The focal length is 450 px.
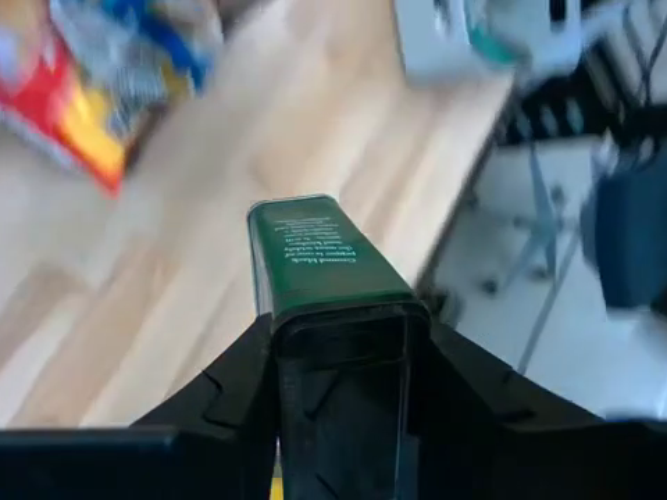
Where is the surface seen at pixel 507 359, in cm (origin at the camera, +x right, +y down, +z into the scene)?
(78.6, 49.6, 209.9)

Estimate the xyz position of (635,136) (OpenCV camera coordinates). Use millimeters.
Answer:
(457, -172, 717)

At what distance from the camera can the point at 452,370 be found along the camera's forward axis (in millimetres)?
77

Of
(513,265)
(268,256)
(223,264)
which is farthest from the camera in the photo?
(513,265)

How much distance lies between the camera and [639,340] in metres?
2.918

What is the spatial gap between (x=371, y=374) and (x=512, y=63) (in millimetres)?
536

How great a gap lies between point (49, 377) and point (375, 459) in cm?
28.4

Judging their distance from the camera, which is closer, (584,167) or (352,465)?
(352,465)

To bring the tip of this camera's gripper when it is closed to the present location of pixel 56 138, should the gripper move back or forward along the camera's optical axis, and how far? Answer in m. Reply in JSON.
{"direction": "forward", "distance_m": 0.085}

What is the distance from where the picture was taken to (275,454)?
90mm

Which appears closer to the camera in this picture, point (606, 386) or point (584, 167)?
point (584, 167)

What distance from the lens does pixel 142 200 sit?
1.054 feet

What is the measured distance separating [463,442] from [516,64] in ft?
1.812

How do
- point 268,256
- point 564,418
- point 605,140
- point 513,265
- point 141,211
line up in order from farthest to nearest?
point 513,265
point 605,140
point 141,211
point 268,256
point 564,418

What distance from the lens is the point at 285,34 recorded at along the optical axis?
0.383 m

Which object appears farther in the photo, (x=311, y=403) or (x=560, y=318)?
(x=560, y=318)

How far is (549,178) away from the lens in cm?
213.5

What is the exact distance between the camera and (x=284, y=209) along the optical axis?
0.144 m

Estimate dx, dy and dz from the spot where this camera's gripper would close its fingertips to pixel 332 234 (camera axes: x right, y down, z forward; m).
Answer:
(-0.002, -0.025, 0.014)

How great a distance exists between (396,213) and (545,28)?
280 mm

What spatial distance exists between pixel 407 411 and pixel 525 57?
0.551 m

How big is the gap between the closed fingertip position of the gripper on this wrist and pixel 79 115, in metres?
0.176

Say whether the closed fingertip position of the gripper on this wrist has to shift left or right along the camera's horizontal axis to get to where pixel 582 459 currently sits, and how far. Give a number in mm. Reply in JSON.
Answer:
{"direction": "right", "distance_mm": 24}

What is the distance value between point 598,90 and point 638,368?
2.897 meters

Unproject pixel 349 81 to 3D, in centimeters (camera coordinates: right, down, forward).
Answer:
(1.4, -16.0, 42.9)

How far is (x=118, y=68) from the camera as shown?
23.4 cm

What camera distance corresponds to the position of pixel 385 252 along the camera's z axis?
0.472 m
